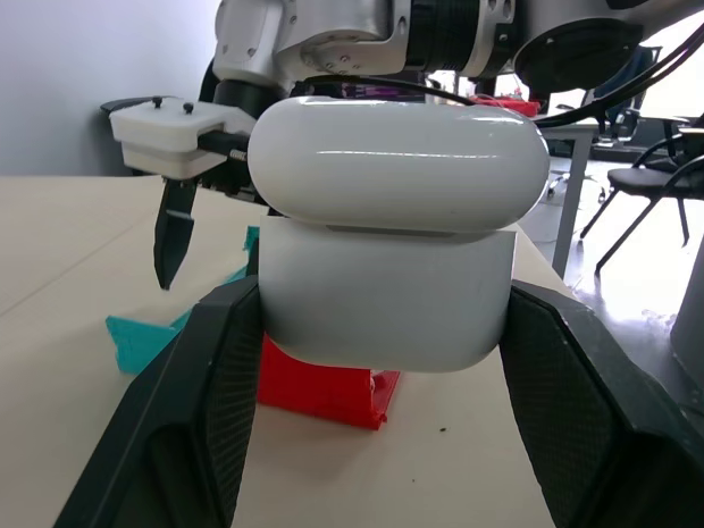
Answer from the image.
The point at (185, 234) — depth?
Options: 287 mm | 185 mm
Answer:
287 mm
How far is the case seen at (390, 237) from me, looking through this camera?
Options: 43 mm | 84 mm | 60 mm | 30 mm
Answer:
84 mm
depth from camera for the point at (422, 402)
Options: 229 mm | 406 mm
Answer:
229 mm
